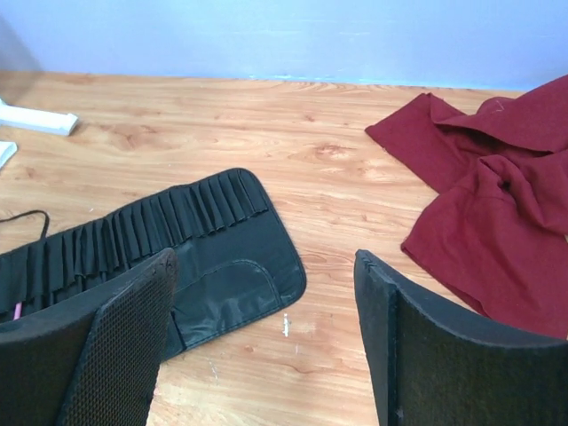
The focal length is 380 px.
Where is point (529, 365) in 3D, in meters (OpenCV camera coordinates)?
(0.030, 0.019, 0.047)

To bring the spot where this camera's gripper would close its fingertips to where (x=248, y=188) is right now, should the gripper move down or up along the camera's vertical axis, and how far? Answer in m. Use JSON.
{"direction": "up", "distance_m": 0.052}

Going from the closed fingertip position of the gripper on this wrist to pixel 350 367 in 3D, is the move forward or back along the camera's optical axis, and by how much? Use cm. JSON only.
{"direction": "forward", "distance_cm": 24.1}

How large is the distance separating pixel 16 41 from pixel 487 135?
80.9cm

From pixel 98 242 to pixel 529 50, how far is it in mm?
652

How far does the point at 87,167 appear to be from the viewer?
581mm

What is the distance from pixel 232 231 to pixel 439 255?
25.3 cm

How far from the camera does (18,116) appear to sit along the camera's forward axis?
0.636 m

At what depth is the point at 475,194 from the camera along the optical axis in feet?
1.486

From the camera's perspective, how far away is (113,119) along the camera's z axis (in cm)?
63.6

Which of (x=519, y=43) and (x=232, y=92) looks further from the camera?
(x=232, y=92)

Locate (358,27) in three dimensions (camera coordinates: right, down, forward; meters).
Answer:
(0.110, -0.272, 0.556)

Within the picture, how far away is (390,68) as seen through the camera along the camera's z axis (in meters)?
0.602

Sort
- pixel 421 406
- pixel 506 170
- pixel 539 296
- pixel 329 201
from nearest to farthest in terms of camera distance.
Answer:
pixel 421 406 → pixel 539 296 → pixel 506 170 → pixel 329 201

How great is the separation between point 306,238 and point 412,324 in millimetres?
392

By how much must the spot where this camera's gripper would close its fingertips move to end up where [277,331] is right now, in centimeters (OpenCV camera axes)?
(0.0, 11.1, 26.9)

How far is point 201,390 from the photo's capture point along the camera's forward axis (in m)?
0.392

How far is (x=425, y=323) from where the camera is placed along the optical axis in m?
0.079

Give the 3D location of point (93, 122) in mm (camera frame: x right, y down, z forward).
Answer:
(-321, -154, 637)

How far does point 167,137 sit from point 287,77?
0.739 feet

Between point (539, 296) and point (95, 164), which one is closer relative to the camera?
point (539, 296)

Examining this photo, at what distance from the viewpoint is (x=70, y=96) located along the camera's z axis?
2.238ft

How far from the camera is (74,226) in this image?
52.1cm

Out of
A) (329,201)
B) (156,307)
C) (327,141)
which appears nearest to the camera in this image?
(156,307)

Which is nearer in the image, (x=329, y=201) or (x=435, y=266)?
(x=435, y=266)

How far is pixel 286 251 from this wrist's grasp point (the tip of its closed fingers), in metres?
0.317

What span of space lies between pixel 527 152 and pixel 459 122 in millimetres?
90
